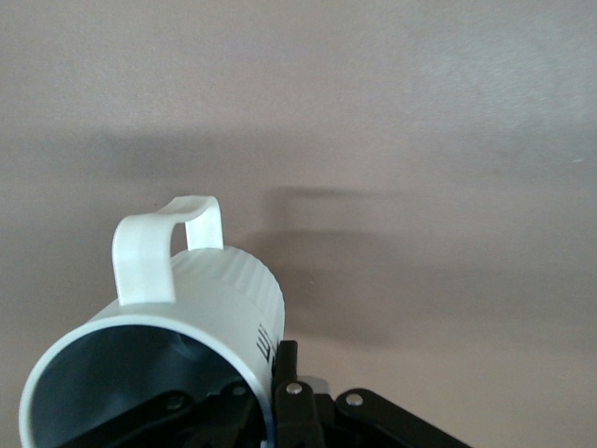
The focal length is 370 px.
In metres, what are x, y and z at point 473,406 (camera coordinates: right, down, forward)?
(0.128, 0.133, 0.262)

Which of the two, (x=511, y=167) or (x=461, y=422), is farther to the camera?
(x=461, y=422)

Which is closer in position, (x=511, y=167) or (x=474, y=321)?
(x=511, y=167)

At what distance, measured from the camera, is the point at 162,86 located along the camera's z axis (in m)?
0.222

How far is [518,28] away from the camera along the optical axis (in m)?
0.196

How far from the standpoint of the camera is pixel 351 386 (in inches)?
10.50

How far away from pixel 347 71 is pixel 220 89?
76mm

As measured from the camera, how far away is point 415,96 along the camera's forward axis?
21.0cm

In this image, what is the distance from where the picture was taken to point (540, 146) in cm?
21.1

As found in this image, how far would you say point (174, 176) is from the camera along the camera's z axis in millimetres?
237

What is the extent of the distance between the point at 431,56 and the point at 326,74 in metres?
0.059

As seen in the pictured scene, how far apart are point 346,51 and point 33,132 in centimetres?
20.7

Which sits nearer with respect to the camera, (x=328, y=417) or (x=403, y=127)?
(x=328, y=417)

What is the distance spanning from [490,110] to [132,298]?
0.208m

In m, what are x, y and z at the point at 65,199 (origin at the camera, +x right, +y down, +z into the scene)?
(-0.159, -0.017, 0.249)

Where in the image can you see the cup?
(214, 291)

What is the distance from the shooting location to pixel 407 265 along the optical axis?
238 millimetres

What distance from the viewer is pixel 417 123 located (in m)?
0.214
